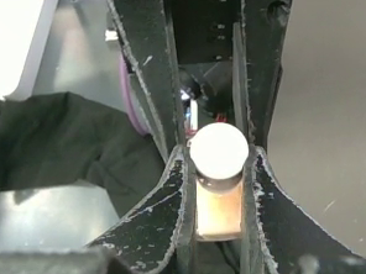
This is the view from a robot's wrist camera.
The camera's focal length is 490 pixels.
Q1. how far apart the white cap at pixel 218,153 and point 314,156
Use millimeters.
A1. about 475 millimeters

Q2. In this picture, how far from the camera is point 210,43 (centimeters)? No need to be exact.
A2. about 22 centimeters

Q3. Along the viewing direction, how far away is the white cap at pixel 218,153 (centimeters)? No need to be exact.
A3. about 13 centimeters

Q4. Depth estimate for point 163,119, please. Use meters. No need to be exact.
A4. about 0.17 meters

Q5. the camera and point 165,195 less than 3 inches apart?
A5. no

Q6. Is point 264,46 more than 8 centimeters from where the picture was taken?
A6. yes

